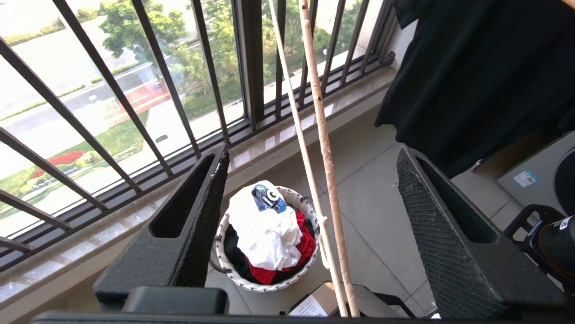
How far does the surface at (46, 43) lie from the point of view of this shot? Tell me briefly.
Seen from the camera, the surface at (46, 43) lies at a depth of 0.58 metres.
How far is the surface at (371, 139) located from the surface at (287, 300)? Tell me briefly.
The 3D distance between the surface at (371, 139) and the surface at (287, 300) comes to 0.92 metres.
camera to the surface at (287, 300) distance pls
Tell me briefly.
The surface at (287, 300) lies at roughly 1.24 metres from the camera.
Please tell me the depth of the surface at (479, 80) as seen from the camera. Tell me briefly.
Seen from the camera, the surface at (479, 80) lies at a depth of 0.71 metres.
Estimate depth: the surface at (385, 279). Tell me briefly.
The range from the camera to the surface at (385, 279) is 1.29 metres.
